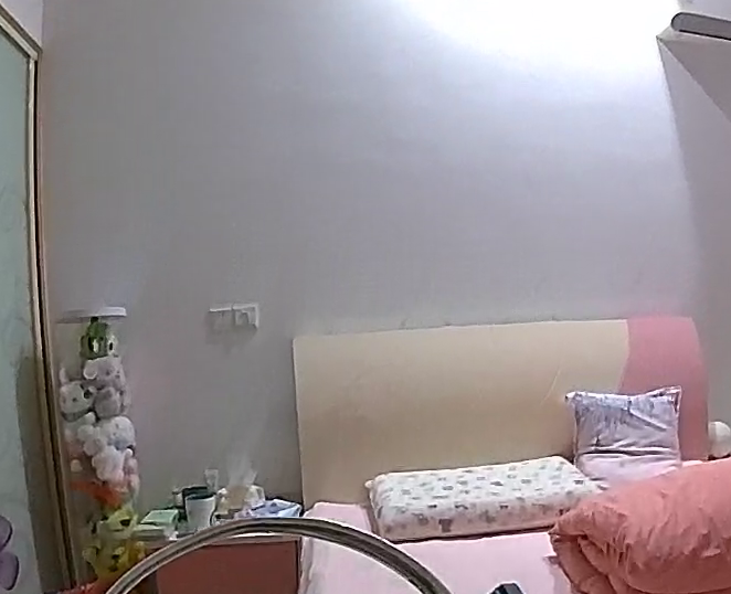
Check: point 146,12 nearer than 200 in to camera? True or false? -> true
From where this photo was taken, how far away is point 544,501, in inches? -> 69.7 in
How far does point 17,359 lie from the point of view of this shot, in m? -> 2.007 m
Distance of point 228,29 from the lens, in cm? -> 240.6 cm
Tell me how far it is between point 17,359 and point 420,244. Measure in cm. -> 140.4 cm
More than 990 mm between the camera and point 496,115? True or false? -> true
